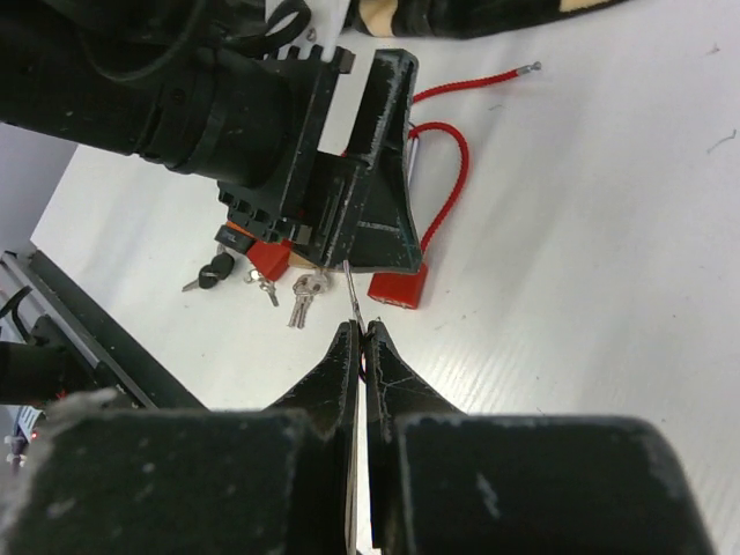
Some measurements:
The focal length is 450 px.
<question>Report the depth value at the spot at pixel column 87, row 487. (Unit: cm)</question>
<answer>3.1 centimetres</answer>
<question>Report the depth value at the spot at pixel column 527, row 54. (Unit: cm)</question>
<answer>31.8 centimetres</answer>
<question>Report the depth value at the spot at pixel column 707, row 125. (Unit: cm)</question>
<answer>24.9 centimetres</answer>
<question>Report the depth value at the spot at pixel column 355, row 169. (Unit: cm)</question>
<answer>20.0 centimetres</answer>
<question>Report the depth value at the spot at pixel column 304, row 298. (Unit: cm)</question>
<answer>35.5 centimetres</answer>
